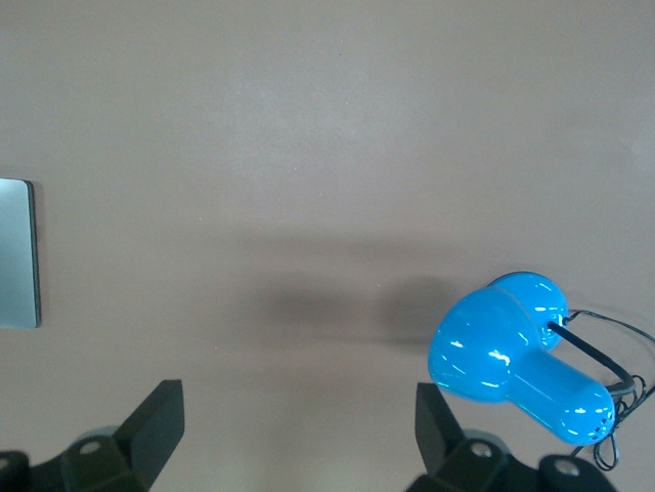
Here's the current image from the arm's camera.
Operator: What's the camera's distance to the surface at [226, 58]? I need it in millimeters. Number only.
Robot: 514
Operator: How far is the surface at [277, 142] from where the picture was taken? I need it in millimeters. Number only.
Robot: 535
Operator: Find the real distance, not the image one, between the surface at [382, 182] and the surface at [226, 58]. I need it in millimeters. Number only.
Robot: 262
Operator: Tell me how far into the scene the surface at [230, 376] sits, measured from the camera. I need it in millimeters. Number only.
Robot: 594
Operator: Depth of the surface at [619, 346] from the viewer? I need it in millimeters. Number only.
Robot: 601
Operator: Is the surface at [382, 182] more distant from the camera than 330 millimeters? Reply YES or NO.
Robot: YES
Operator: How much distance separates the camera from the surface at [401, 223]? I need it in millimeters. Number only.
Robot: 560
